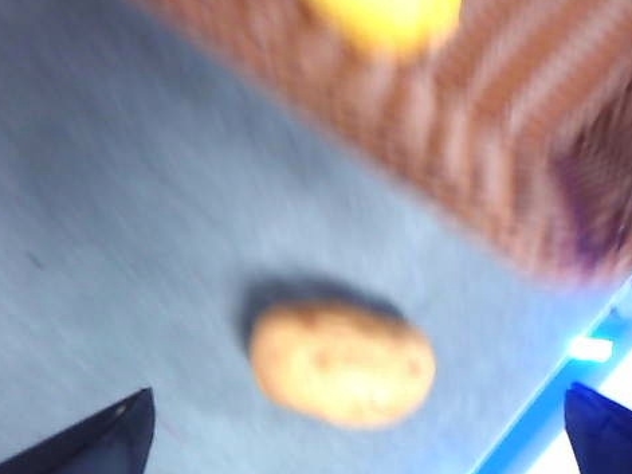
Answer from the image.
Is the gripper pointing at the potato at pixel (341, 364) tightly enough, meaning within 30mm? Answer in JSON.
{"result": false}

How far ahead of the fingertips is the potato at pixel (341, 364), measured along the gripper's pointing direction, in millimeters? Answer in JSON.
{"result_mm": 142}

